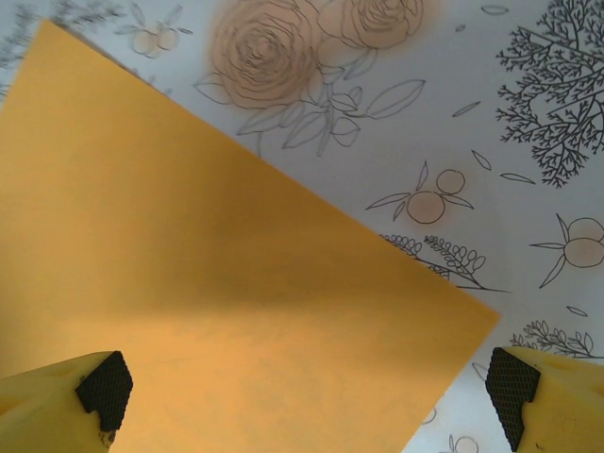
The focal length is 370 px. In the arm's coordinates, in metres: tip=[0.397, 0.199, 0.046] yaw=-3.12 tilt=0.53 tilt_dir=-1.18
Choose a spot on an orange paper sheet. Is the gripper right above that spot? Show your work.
Orange paper sheet: at (274, 329)
Where the gripper would land: (326, 337)
Offset right in the picture ≈ -0.018 m
Offset up in the picture ≈ 0.002 m
Picture right, in the arm's axes = (cos(yaw), sin(yaw)) = (cos(-3.12), sin(-3.12)) = (-1.000, -0.022)
Picture up, in the arm's axes = (-sin(yaw), cos(yaw)) = (0.022, -1.000)
Move = offset right × picture right + offset up × picture up = -0.018 × (-1.000, -0.022) + 0.002 × (0.022, -1.000) = (0.018, -0.002) m
New position = tip + move = (0.397, 0.199) + (0.018, -0.002) = (0.415, 0.197) m
Distance to move = √(0.018² + (-0.002)²) = 0.018 m
Lined up (within 0.02 m)? 0.018 < 0.02, so yes
